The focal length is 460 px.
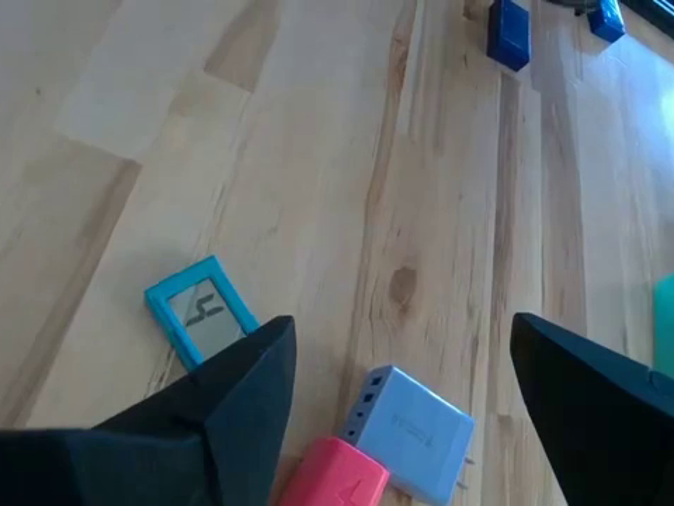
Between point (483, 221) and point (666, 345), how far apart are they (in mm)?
181

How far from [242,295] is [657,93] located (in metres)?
0.510

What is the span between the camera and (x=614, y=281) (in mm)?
347

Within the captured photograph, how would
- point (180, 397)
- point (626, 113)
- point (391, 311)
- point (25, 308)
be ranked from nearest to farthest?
point (180, 397)
point (25, 308)
point (391, 311)
point (626, 113)

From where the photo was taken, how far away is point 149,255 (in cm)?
22.4

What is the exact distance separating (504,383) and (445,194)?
0.422ft

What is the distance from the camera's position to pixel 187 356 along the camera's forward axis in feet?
0.670

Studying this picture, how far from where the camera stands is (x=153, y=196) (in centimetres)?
23.4

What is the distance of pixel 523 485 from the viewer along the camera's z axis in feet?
0.844

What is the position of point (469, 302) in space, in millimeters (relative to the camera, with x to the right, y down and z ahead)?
(85, 32, 287)

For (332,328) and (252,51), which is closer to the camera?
(332,328)

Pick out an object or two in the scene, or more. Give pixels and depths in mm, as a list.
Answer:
- blue usb charger (406, 415): 216 mm

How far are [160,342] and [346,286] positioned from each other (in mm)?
99

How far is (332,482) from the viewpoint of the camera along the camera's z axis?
18.9cm

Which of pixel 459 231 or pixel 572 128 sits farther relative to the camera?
pixel 572 128

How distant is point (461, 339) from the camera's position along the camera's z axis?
0.275m

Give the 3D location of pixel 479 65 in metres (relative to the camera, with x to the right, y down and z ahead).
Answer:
(0.119, -0.156, 0.369)

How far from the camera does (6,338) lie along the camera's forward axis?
193mm
